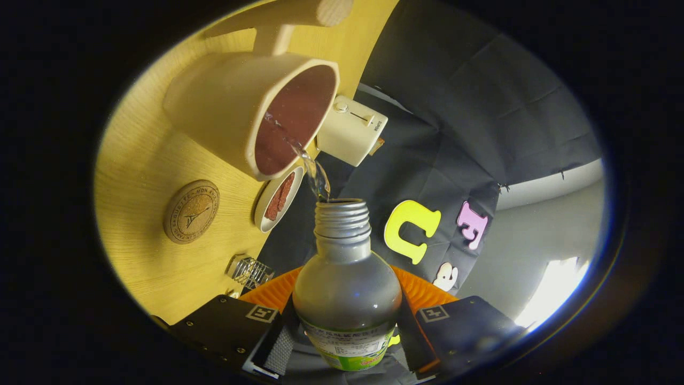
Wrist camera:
> Is the separation between the bottle at pixel 346,289 and the camera under 12 cm?
Yes
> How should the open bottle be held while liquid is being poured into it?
Keep it upright and steady with a gentle but firm grip so that it doesn't spill or get crushed.
> From the camera, how far is the white toaster at pixel 353,131? Round it.
Around 41 cm
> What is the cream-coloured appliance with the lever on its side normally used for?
It is a toaster, normally used for browning slices of bread.
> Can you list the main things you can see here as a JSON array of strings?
["bottle", "pouring container with a handle", "toaster", "round wooden coaster", "white dish", "wire rack", "yellow letter U", "pink letter", "gripper jaws"]
